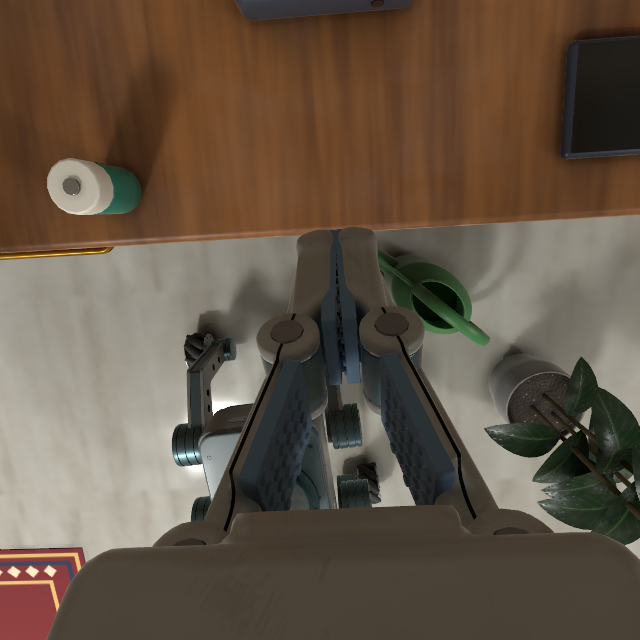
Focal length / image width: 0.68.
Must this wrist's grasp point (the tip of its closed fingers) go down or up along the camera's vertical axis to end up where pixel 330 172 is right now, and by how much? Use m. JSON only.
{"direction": "up", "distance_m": 0.091}

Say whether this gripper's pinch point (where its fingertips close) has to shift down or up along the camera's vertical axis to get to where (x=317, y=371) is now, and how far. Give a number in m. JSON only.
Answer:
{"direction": "down", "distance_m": 0.023}

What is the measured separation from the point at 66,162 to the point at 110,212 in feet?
0.137

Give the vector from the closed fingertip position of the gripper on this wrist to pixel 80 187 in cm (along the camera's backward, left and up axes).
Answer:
(-11.9, 14.5, 6.6)

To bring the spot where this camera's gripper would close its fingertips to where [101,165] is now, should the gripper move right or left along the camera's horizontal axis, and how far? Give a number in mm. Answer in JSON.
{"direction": "left", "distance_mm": 141}

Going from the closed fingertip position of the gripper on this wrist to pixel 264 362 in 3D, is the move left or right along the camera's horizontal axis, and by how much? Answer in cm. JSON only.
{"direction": "left", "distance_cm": 1.9}

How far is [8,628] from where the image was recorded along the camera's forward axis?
1471 millimetres

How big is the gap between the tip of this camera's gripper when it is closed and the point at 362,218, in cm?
18.7

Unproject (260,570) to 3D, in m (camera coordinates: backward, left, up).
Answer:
(-0.052, 0.007, -0.030)

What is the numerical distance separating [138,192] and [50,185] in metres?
0.060

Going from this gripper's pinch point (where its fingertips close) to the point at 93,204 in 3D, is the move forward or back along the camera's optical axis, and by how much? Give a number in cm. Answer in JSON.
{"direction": "forward", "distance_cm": 12.2}

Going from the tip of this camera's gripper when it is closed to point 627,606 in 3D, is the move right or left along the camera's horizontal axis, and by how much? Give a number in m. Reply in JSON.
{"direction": "right", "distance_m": 0.026}

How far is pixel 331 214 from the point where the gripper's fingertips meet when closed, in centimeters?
18.6

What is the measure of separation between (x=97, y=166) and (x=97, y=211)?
2.6 centimetres

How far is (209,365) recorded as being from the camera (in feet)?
3.279

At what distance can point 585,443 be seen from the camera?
2.839 ft

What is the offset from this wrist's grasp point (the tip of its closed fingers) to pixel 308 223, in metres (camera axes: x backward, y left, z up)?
(-0.177, 0.014, 0.058)

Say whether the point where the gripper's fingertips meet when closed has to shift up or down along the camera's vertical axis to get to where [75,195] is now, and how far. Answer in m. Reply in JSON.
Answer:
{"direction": "up", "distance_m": 0.062}

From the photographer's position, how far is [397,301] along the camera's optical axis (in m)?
1.002

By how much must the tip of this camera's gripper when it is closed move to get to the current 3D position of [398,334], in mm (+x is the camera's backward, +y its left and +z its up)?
(38, -12, -14)
